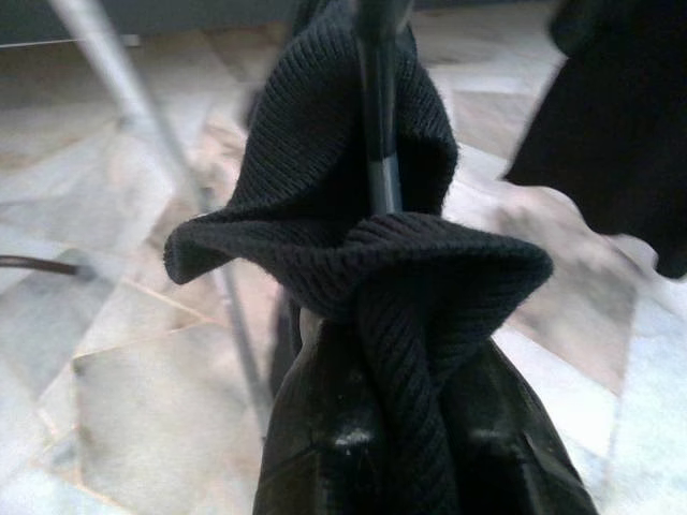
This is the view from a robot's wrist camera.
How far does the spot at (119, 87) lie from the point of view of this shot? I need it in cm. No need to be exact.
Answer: 31 centimeters or so.
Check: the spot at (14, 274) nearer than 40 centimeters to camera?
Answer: nope
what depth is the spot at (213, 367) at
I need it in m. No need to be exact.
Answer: It's 0.74 meters away.
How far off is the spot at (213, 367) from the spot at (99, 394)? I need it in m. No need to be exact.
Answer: Just about 0.19 meters.
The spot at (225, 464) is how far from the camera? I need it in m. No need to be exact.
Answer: 0.67 meters, roughly.
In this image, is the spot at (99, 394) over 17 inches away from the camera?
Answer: yep
